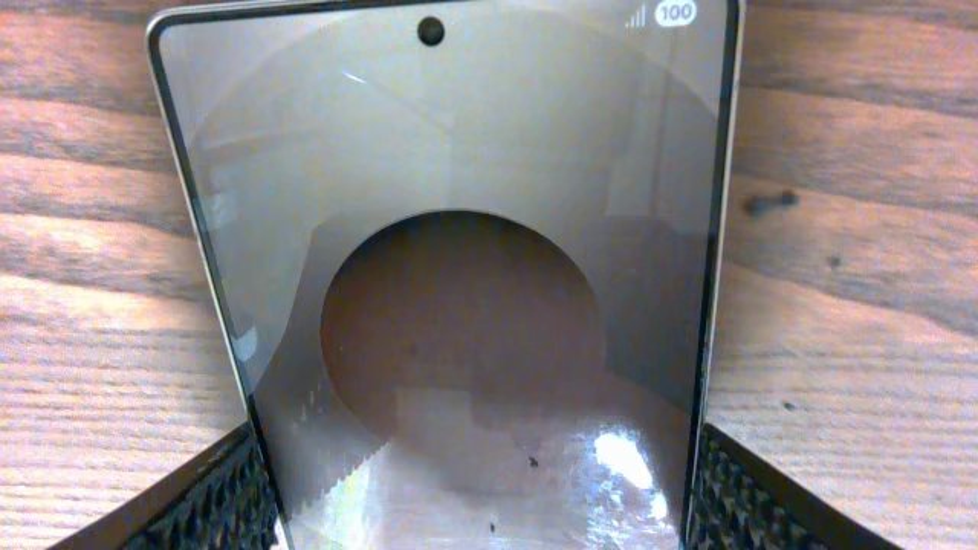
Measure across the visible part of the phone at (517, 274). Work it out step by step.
True size ≈ 8.7 cm
Opposite edges: (208, 274), (717, 274)
Size in the image = 717 - 208 = 509 px
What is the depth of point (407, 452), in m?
0.097
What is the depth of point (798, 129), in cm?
7.7
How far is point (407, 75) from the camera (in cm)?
7.3
